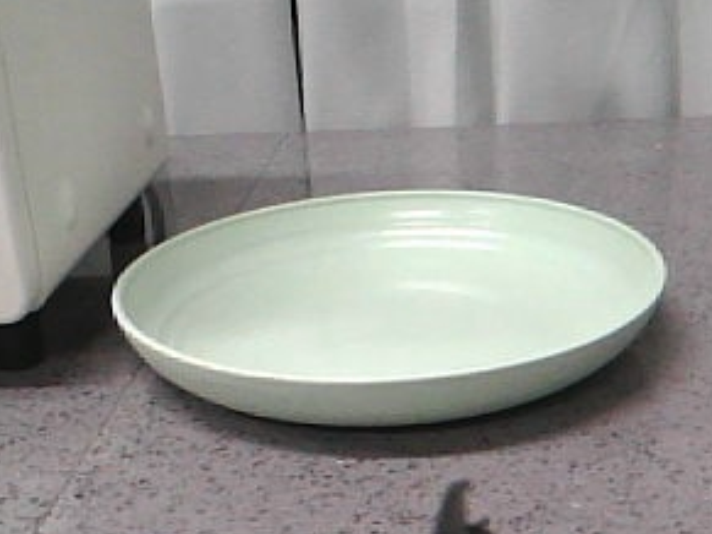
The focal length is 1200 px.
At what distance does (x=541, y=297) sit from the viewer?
0.456 m

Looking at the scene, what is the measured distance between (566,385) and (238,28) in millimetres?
441

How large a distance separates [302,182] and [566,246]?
0.714 feet

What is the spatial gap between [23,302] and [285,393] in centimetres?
10.8

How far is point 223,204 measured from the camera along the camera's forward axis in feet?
2.077

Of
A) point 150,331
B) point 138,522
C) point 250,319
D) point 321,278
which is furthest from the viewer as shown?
point 321,278

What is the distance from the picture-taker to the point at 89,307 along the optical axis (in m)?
0.496

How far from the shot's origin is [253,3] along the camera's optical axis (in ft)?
2.440

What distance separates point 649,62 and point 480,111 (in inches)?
4.23

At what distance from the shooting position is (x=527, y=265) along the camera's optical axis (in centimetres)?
48.3

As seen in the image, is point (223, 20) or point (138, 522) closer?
point (138, 522)

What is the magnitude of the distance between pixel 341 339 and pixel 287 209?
0.096 m

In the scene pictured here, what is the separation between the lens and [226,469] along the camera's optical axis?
1.177 ft

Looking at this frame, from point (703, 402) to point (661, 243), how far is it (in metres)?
0.158

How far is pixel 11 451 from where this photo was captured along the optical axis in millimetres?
378

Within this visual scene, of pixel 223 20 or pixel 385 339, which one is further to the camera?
pixel 223 20

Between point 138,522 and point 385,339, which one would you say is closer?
point 138,522

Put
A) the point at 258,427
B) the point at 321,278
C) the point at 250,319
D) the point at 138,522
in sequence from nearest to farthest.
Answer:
the point at 138,522 → the point at 258,427 → the point at 250,319 → the point at 321,278

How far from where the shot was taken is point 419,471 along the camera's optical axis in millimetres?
349

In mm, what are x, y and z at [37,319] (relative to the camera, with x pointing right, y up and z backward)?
(-113, -19, -435)

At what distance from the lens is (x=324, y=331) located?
446 mm

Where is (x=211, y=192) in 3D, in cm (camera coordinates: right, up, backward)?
(-7.8, 4.0, -65.4)

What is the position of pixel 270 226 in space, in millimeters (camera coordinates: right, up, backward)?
(-36, 17, -509)
